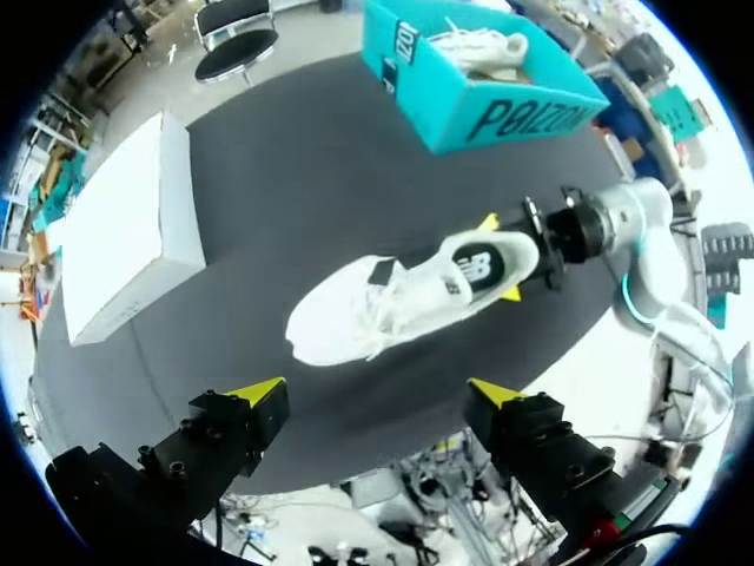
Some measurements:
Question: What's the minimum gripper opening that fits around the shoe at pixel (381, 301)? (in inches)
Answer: 3.4 inches.

